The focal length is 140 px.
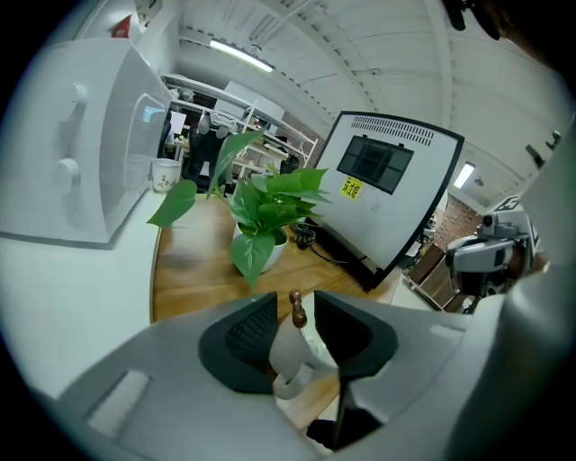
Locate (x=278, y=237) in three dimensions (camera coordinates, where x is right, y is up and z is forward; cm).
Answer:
(-2.2, -1.4, 25.2)

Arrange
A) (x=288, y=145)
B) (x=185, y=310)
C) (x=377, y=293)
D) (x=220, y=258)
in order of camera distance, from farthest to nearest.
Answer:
(x=288, y=145) → (x=377, y=293) → (x=220, y=258) → (x=185, y=310)

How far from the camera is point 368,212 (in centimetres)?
34.8

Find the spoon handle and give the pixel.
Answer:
(297, 313)

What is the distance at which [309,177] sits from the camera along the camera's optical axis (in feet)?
0.670

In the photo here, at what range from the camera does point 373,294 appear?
345 mm

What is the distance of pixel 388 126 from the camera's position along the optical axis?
0.954 ft

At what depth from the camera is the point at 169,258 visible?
0.603 feet

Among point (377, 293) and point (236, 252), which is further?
point (377, 293)

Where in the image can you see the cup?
(285, 357)

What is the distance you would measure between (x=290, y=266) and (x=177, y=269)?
22.9 centimetres

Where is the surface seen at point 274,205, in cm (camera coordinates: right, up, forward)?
(-2.3, 3.4, 18.7)

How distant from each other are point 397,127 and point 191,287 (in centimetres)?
59.8

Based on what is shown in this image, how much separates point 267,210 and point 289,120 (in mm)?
4519

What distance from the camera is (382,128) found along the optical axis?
1.001 ft

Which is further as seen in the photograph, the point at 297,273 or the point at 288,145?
the point at 288,145

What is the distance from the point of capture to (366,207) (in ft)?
1.158

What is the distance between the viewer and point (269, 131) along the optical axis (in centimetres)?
299.1

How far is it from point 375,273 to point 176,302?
0.431 m
